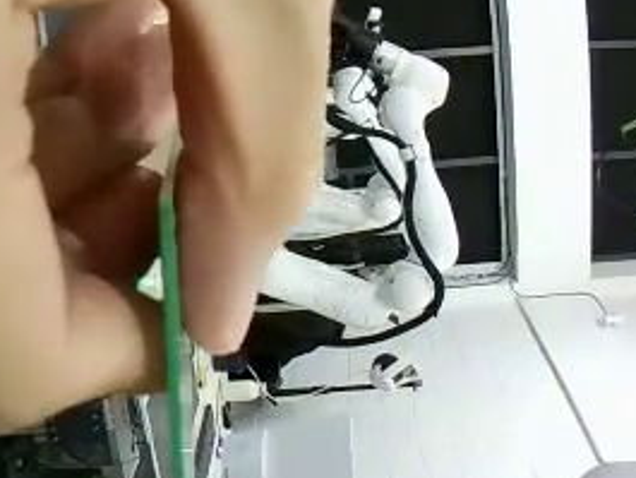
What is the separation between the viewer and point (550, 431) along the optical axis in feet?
15.113

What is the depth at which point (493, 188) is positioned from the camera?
6.195m

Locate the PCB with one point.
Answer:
(181, 443)

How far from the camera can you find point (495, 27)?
582.5cm

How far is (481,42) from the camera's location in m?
5.876

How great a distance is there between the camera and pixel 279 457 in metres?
2.361

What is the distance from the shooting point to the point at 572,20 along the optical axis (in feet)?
18.802

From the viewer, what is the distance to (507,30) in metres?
5.767

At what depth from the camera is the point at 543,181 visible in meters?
6.069
